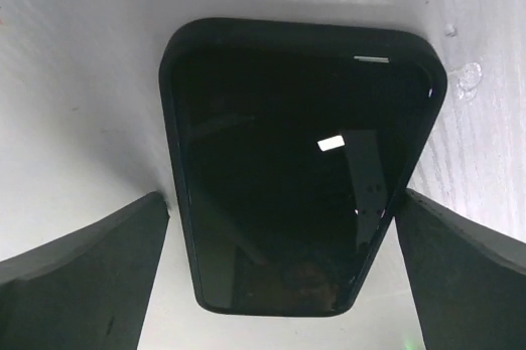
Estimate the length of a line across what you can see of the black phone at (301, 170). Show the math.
True size ≈ 7.6 cm
Endpoints: (173, 162), (408, 178)
Apparent size = √((408 - 173)² + (178 - 162)²) = 236 px
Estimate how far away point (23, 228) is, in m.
0.162
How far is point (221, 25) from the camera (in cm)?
9.9
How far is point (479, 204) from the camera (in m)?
0.154
